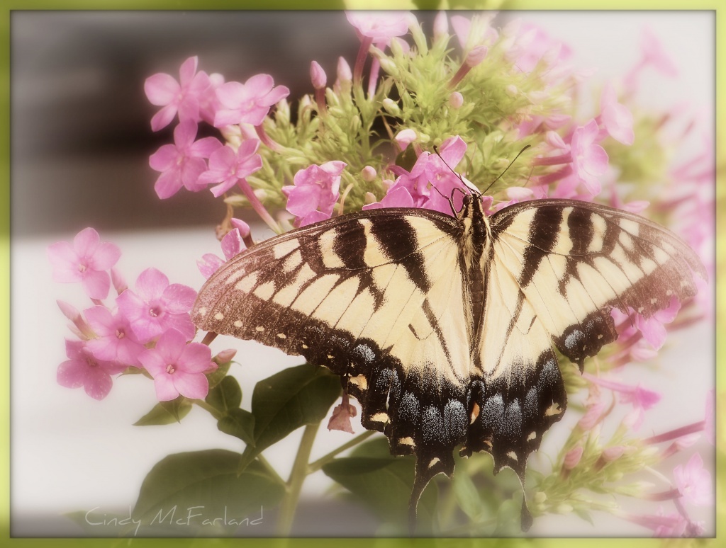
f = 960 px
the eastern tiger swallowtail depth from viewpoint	7.7 in
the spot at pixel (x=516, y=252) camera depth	7.8 in
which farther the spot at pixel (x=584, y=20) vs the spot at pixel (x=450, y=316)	the spot at pixel (x=584, y=20)
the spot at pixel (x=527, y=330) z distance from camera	7.7 in
